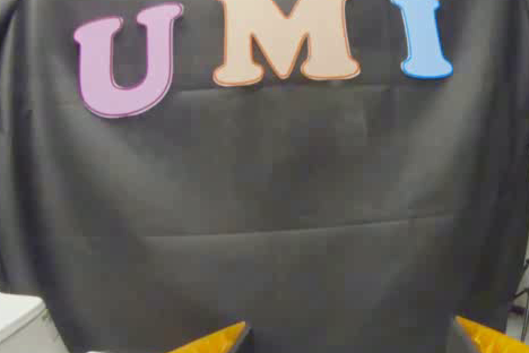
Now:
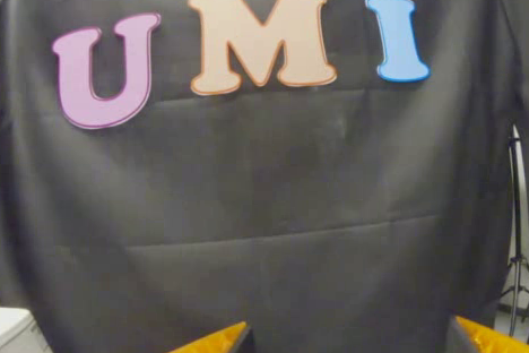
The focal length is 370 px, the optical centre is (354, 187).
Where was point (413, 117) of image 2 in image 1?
[435, 114]
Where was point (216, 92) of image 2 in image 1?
[238, 83]
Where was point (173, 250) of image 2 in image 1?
[189, 241]
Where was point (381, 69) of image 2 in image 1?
[405, 65]
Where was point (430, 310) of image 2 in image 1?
[443, 309]
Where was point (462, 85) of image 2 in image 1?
[485, 84]
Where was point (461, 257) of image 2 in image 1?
[478, 257]
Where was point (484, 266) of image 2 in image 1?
[500, 267]
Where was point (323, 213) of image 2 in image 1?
[342, 208]
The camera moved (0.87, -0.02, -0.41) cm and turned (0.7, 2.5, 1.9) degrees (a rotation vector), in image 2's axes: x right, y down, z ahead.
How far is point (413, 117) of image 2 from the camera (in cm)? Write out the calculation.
In image 1: (435, 114)
Lens distortion: too large to triangulate
Depth by eye: about 94.5 cm
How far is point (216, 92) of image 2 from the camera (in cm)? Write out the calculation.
In image 1: (238, 83)
Lens distortion: too large to triangulate
Depth by eye: about 80.1 cm
